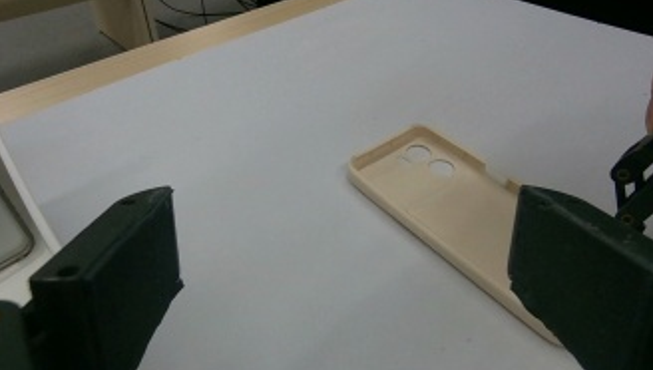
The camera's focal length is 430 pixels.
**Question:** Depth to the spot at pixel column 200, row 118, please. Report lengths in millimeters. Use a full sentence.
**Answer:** The estimated depth of the spot at pixel column 200, row 118 from the camera is 346 mm.

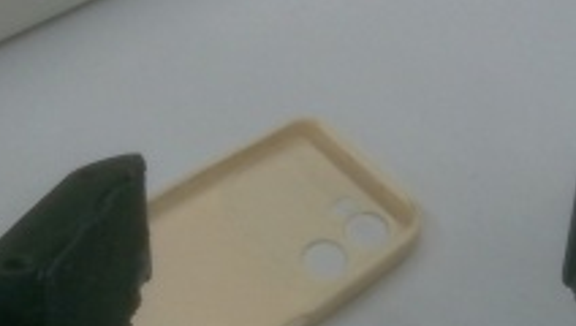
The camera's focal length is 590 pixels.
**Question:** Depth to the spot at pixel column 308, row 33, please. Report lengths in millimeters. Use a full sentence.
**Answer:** The estimated depth of the spot at pixel column 308, row 33 from the camera is 318 mm.

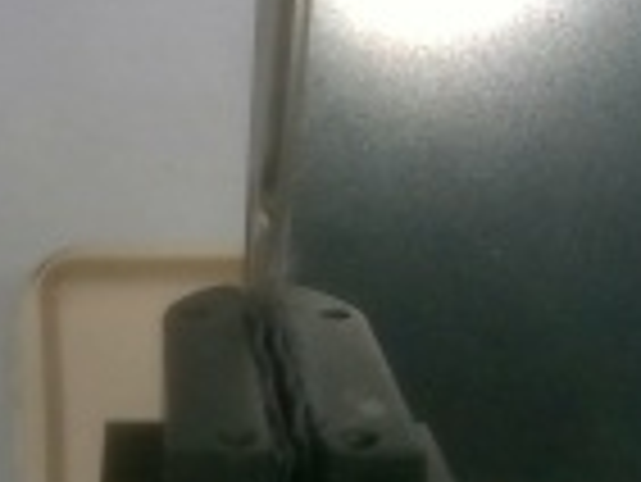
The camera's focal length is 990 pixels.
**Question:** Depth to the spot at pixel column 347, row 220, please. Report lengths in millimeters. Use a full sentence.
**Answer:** The estimated depth of the spot at pixel column 347, row 220 from the camera is 120 mm.

